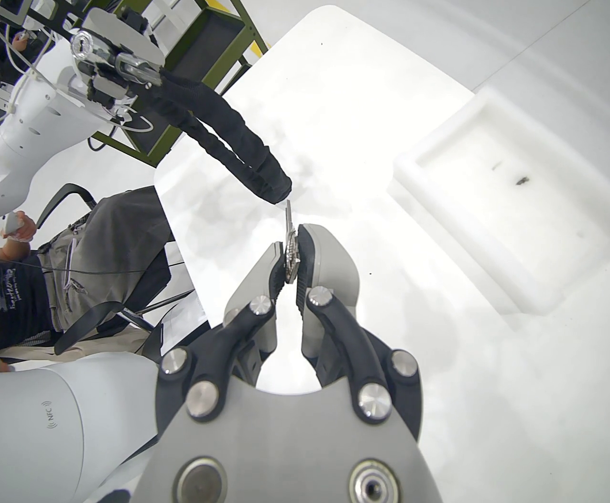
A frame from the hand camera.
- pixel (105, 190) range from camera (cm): 174
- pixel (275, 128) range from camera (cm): 45
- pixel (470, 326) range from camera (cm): 30
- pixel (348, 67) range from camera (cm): 41
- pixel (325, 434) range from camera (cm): 6
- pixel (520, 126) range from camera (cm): 26
